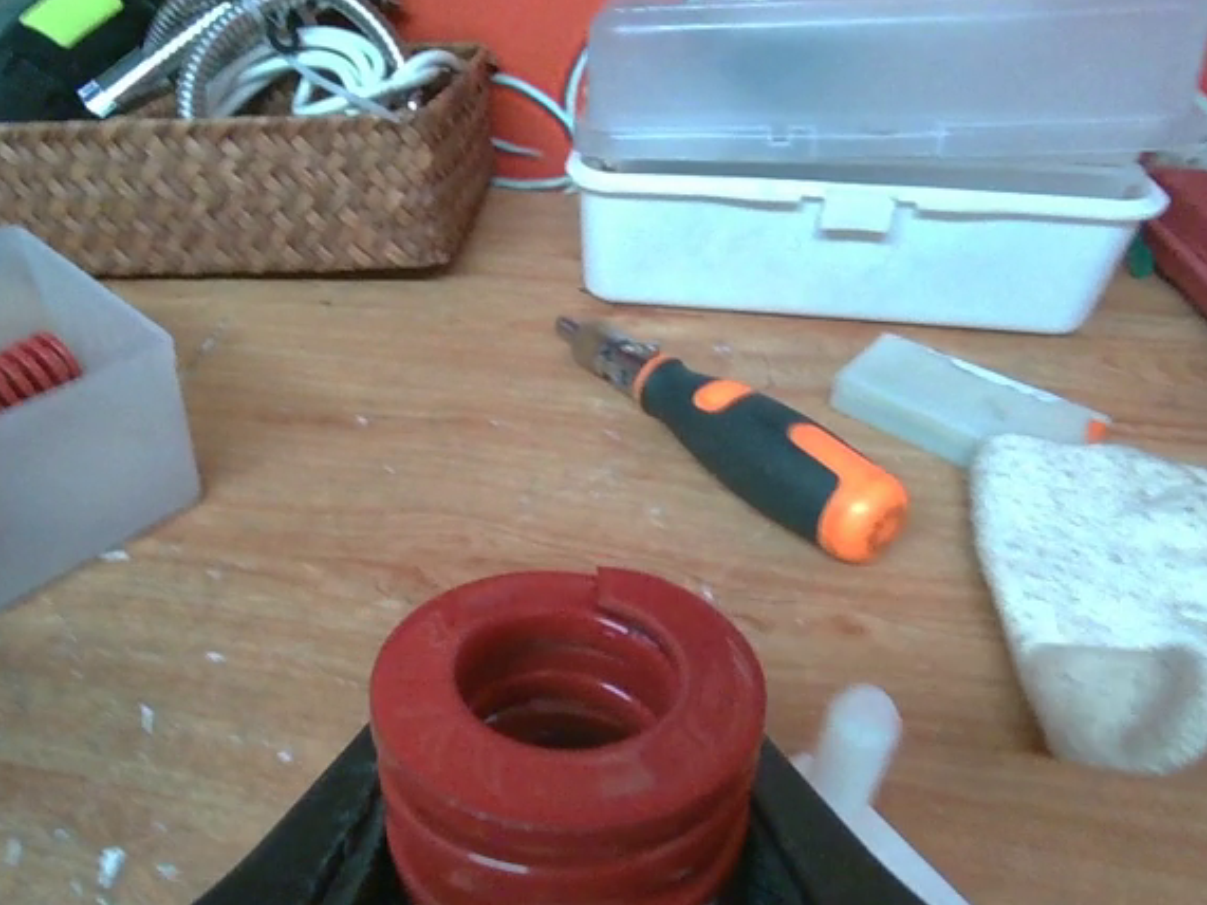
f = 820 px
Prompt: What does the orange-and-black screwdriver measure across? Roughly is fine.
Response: ~3 centimetres

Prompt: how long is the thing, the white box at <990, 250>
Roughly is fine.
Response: ~25 centimetres

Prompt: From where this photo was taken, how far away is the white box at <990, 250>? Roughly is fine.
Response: ~37 centimetres

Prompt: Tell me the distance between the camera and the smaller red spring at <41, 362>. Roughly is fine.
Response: ~35 centimetres

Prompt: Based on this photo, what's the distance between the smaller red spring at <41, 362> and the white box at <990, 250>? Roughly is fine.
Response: ~42 centimetres

